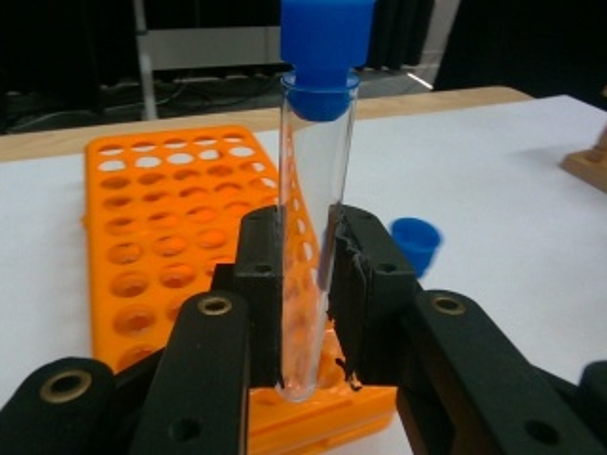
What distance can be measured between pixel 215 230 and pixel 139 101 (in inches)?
75.23

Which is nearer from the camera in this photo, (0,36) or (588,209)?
(588,209)

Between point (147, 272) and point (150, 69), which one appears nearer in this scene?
point (147, 272)

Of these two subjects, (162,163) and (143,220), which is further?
(162,163)

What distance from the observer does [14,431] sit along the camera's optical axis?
0.047 m

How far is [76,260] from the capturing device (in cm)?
26.0

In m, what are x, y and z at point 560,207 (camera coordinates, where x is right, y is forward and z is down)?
(0.226, 0.384, -0.018)

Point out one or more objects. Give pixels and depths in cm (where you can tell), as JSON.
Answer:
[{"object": "blue cap", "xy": [329, 36], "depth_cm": 5.8}, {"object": "clear test tube", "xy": [315, 218]}]

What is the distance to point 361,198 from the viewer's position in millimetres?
358

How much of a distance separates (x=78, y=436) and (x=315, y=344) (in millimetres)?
58

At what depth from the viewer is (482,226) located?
1.138 ft

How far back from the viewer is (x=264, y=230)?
0.308 feet

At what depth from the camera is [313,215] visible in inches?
2.99

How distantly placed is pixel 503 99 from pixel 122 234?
620 mm

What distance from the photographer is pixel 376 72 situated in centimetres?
251.9

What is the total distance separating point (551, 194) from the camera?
1.311 ft

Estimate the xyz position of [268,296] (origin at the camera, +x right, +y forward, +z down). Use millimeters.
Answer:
(-7, 79, 13)

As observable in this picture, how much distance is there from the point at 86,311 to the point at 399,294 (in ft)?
0.701
